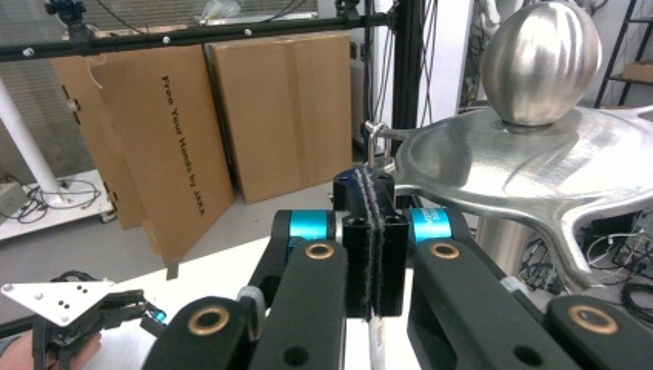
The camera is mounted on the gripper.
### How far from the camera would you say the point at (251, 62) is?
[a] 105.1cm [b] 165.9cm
b

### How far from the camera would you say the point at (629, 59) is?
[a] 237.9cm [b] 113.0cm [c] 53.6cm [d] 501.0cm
a

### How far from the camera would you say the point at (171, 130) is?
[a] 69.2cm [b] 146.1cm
b

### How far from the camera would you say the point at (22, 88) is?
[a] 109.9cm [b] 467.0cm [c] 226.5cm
c

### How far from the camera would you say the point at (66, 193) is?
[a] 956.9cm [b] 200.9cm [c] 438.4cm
b

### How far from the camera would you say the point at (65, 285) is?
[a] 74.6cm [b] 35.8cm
b

